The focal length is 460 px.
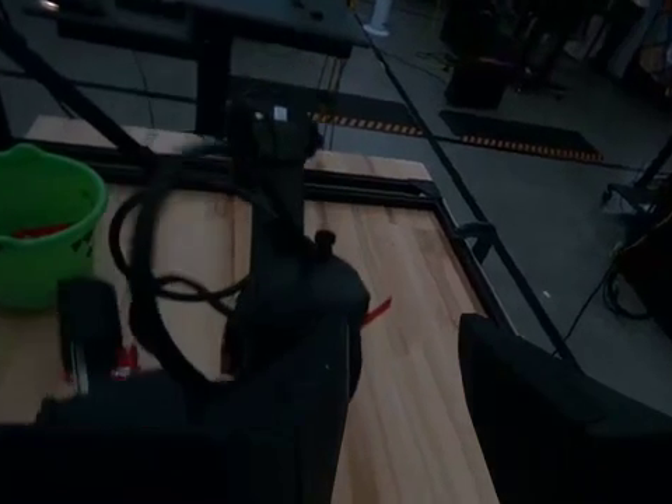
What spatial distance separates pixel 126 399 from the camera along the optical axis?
0.220 metres

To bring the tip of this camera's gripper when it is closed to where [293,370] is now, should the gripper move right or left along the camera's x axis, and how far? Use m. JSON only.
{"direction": "left", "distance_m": 0.024}

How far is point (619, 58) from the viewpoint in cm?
543.4

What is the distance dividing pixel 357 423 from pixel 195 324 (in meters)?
0.235

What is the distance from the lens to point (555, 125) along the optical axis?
3977 millimetres

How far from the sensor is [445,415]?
0.561m

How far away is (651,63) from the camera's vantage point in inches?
205.40

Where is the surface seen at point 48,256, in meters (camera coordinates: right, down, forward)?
(-0.289, 0.005, 0.474)

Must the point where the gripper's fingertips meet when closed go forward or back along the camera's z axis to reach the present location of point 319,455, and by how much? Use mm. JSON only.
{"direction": "back", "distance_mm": 35}

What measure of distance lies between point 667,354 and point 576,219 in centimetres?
104.4

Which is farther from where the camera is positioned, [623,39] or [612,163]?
[623,39]

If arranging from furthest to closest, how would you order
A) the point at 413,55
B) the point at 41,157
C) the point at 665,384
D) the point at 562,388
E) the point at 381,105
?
the point at 413,55, the point at 381,105, the point at 665,384, the point at 41,157, the point at 562,388

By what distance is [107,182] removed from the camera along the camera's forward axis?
2.441 feet

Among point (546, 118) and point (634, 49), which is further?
point (634, 49)

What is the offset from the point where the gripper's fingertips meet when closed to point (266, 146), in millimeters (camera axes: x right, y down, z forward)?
(-76, -109, 284)

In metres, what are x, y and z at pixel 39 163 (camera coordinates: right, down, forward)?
(-0.342, -0.103, 0.547)

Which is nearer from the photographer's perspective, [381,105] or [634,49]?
[381,105]

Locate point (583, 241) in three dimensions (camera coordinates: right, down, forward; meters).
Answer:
(1.478, -0.063, 2.628)

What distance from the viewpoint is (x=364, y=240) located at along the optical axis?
783 mm

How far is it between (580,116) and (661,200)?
238.6cm

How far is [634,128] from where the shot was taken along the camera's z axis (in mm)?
4496

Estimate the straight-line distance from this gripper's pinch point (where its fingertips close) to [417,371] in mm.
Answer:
522

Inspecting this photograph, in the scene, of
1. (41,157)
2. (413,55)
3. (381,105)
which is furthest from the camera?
(413,55)

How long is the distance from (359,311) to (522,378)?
0.605 feet

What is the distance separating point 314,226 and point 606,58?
6.292 meters

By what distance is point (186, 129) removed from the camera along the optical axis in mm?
2591

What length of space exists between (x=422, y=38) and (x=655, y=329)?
13.186ft
